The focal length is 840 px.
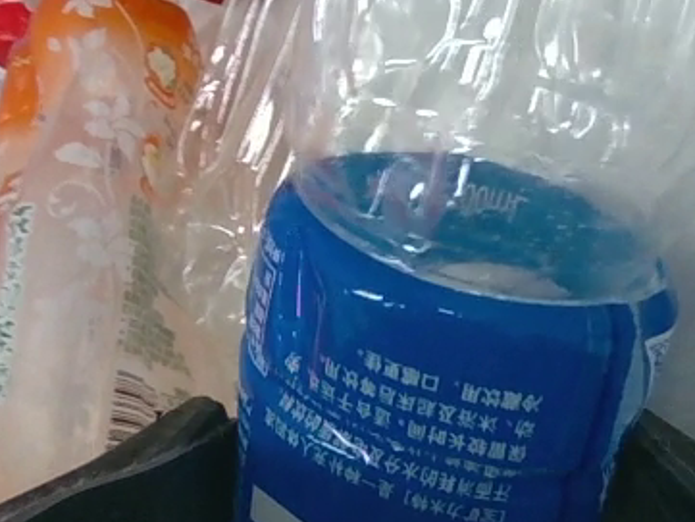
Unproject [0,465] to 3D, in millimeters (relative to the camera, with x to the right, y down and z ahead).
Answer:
(-63, 38, 158)

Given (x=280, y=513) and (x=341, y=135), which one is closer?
(x=280, y=513)

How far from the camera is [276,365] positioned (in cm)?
11.7

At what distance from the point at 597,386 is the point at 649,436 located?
0.02 metres

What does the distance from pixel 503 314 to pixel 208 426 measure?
0.05 meters

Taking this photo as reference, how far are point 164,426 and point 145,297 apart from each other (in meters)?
0.06

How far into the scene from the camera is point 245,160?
19.5 centimetres

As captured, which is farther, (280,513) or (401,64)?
(401,64)

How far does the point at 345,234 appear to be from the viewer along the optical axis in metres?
0.11

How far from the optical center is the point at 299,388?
0.373ft

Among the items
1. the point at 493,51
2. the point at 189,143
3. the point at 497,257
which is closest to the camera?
the point at 497,257

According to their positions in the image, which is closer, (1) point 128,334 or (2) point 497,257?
(2) point 497,257

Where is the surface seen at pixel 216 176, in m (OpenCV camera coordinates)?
(-0.029, -0.019, 0.196)

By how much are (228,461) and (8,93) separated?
127 mm

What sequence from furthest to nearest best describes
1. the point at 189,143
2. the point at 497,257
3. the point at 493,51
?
the point at 189,143, the point at 493,51, the point at 497,257

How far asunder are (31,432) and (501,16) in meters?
0.12

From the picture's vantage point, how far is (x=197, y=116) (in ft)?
0.67

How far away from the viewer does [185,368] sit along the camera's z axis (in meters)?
0.18

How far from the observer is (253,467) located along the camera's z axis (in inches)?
4.86

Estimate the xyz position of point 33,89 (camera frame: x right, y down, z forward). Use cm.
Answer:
(-7.3, -4.0, 20.7)

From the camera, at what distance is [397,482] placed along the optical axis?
0.11 metres

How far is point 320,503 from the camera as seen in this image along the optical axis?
0.379 ft

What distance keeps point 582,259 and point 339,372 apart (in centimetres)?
3.6
